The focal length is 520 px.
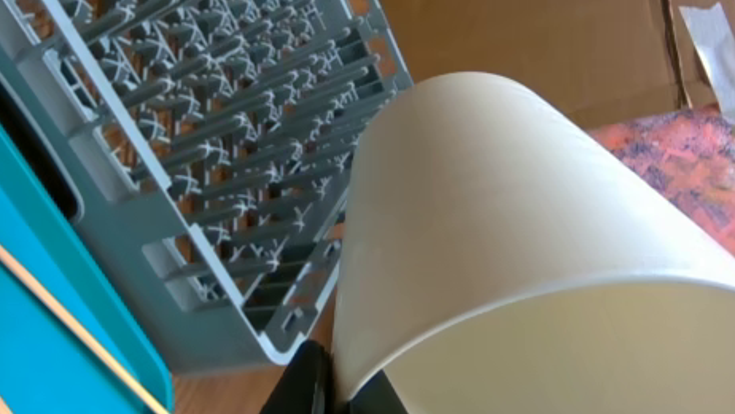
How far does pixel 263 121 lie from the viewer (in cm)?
55.1

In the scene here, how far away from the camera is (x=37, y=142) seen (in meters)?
0.321

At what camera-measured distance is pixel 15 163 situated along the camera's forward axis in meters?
0.318

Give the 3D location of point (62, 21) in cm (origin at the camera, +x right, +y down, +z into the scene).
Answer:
(-17.1, -10.4, 27.3)

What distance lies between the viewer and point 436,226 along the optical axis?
0.085 meters

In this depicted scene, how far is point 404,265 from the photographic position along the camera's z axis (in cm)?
8.2

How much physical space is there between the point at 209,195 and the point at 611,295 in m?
0.397

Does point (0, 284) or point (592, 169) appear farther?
point (0, 284)

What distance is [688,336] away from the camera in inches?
3.92

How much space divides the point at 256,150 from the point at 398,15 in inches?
20.95

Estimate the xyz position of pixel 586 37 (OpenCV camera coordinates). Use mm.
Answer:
(374, -291, 895)

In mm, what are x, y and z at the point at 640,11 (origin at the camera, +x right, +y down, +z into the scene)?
(447, -321, 858)

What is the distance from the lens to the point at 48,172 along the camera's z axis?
0.335 metres

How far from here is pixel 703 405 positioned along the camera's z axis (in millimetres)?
99

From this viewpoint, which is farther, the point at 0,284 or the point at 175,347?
the point at 175,347

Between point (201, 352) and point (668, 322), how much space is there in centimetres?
34.9

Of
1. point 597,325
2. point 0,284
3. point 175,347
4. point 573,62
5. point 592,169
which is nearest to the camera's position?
point 592,169

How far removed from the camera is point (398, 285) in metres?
0.079

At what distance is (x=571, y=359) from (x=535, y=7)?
2.923 feet

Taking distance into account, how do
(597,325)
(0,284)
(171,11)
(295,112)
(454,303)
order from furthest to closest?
1. (295,112)
2. (171,11)
3. (0,284)
4. (597,325)
5. (454,303)

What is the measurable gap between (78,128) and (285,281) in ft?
0.788

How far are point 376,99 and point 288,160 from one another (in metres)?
0.186

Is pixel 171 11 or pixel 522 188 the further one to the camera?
pixel 171 11
